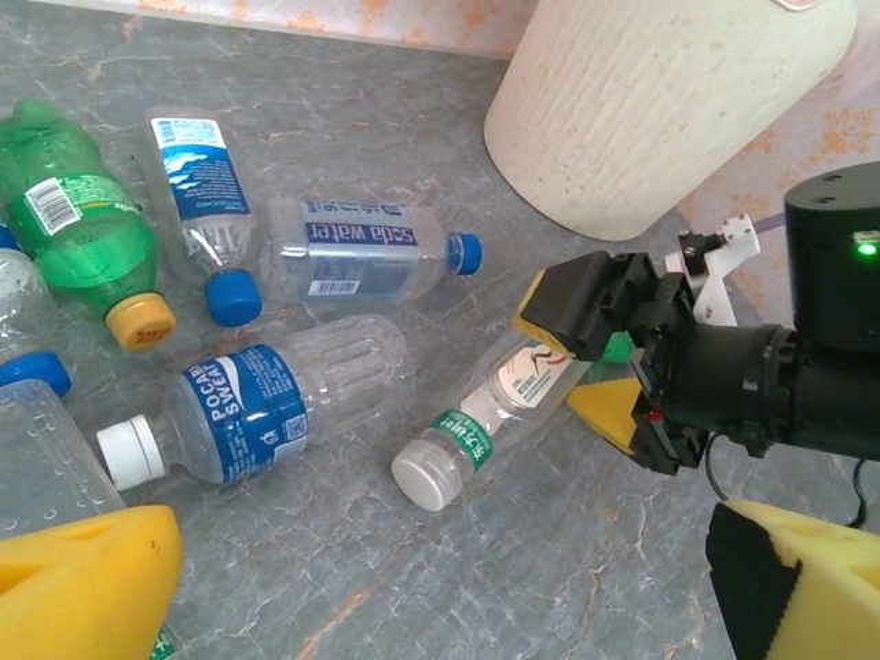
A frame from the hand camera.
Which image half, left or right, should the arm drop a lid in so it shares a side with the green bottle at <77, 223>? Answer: Left
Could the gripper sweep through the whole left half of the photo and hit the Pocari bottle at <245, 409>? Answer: Yes
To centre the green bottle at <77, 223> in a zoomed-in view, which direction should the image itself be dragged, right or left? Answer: Right
